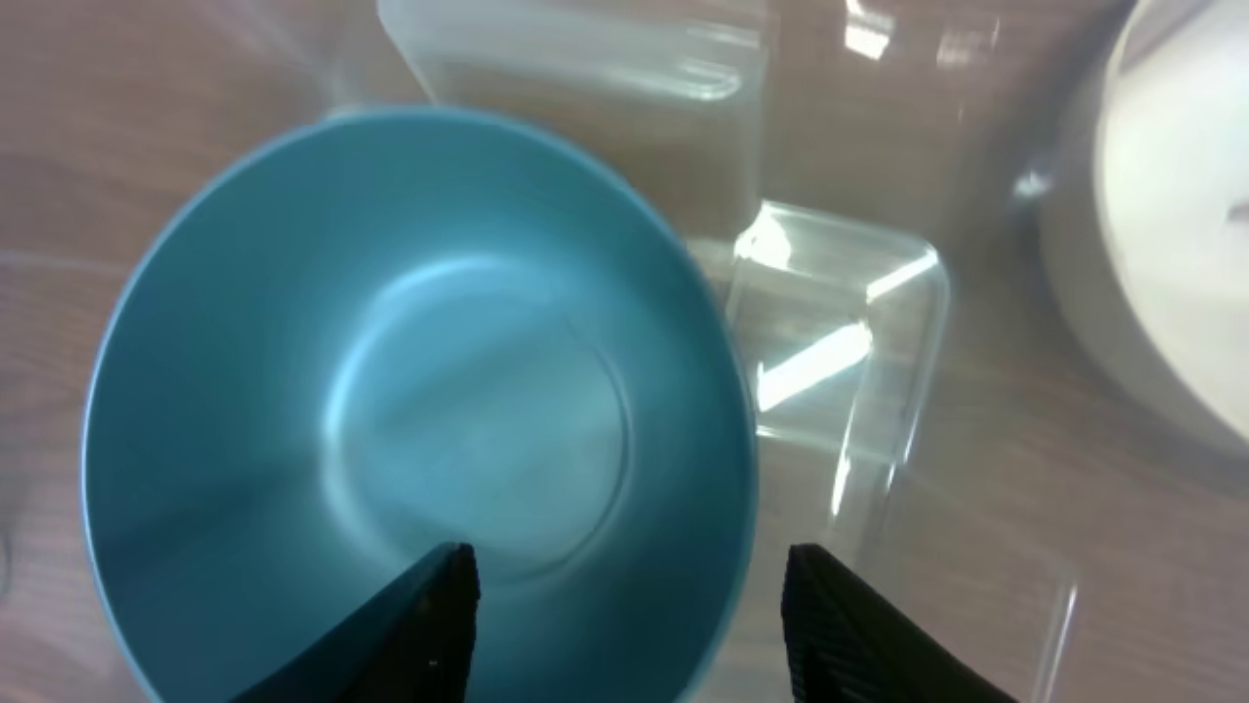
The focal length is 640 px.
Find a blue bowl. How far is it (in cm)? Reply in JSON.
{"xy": [391, 409], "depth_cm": 20.0}
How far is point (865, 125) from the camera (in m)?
0.224
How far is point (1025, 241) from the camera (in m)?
0.214
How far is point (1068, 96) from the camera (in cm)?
21.6
